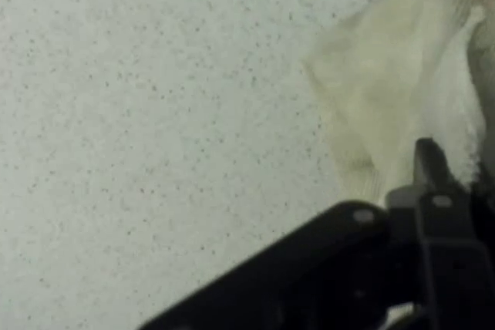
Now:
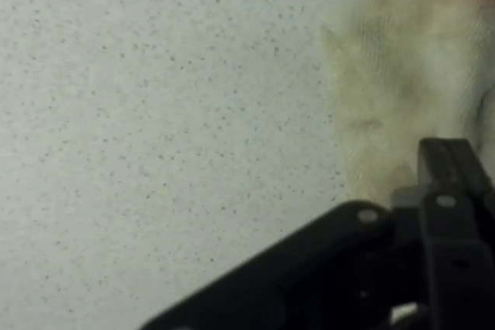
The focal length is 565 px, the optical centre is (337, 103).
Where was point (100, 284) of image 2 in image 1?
[80, 327]
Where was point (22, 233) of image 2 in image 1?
[9, 267]
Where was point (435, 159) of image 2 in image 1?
on the gripper
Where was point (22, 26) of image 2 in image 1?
[18, 56]
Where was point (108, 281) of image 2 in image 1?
[88, 324]
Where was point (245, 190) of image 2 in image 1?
[224, 228]
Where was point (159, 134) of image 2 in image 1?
[140, 166]
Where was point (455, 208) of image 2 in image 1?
on the gripper
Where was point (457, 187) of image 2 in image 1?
on the gripper
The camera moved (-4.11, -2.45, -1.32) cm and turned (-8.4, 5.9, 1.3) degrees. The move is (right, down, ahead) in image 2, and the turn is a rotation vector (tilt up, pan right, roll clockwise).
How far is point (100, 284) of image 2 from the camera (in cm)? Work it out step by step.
Match in image 1: (80, 327)
Lens distortion: small
Without the rotation = (80, 327) rotated by (8.4, -5.9, -1.3) degrees = (25, 251)
Disparity in x = 25 - 100 = -75 px
Pixels from centre = 25 - 337 = -312 px
Depth = (focal length * move right - pixels from centre * move ahead) / disparity = (565 * (-4.11) - (-312) * (-1.32)) / (-75) = (-2322.15 - 411.84) / (-75) = -2733.99 / (-75) = 36.5 cm
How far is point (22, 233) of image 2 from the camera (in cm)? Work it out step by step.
Match in image 1: (9, 267)
Lens distortion: small
Without the rotation = (9, 267) rotated by (8.4, -5.9, -1.3) degrees = (-58, 196)
Disparity in x = -58 - 22 = -80 px
Pixels from centre = -58 - 337 = -395 px
Depth = (focal length * move right - pixels from centre * move ahead) / disparity = (565 * (-4.11) - (-395) * (-1.32)) / (-80) = (-2322.15 - 521.4) / (-80) = -2843.55 / (-80) = 35.5 cm
